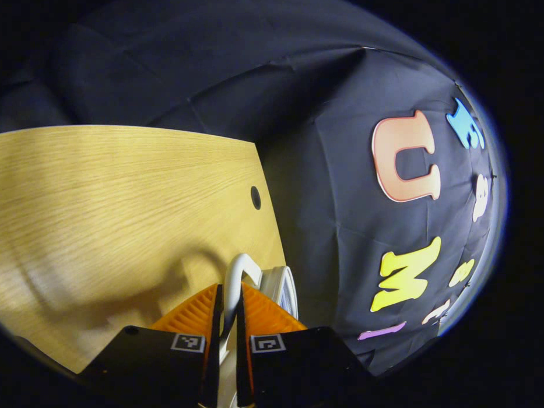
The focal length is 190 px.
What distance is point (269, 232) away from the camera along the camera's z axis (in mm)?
439

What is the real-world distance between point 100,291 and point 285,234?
0.504 m

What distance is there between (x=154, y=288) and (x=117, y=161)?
110mm

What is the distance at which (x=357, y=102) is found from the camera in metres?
0.387

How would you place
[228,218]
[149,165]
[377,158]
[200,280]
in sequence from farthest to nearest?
[377,158] > [228,218] > [200,280] > [149,165]

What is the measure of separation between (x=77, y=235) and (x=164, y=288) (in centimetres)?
8.1

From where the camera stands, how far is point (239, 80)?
375 millimetres

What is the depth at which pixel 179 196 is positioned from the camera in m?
0.155

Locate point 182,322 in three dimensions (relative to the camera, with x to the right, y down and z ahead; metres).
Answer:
(-0.044, 0.074, 0.072)

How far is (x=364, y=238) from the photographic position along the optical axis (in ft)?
1.650

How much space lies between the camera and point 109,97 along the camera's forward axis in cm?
25.8

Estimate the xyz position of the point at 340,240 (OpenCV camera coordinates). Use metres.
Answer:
(0.207, 0.119, 0.517)

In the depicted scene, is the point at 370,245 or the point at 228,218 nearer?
the point at 228,218

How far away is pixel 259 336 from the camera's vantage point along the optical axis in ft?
0.212

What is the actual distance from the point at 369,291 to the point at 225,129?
30.41 inches

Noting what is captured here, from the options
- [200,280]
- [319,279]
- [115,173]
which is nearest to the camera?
[115,173]

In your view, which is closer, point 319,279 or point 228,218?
point 228,218

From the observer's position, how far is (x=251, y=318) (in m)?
0.086

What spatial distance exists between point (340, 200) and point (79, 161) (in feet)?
1.707

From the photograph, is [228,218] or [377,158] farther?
[377,158]

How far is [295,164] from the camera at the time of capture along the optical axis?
0.476 metres

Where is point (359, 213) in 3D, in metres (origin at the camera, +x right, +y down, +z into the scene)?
(0.251, 0.028, 0.486)

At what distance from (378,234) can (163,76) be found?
75.6 cm
